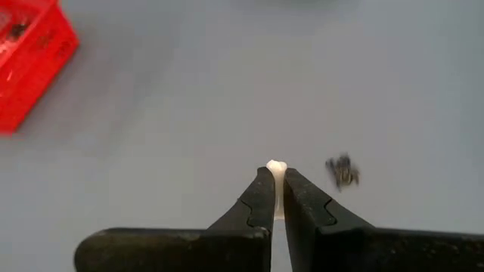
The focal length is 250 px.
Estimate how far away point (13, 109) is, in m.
0.233
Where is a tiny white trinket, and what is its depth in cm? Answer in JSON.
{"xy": [275, 167], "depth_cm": 10.4}
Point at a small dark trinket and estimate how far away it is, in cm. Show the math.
Pixel: (342, 171)
Opposite edges: (337, 158), (350, 183)
Size in pixels = sqrt((350 - 337)^2 + (183 - 158)^2) = 28 px
Physical size ≈ 2.5 cm
Distance = focal length * physical size / size in pixels = 250 * 2.5 / 28 = 22.3 cm
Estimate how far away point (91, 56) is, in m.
0.272
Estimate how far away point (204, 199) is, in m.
0.221
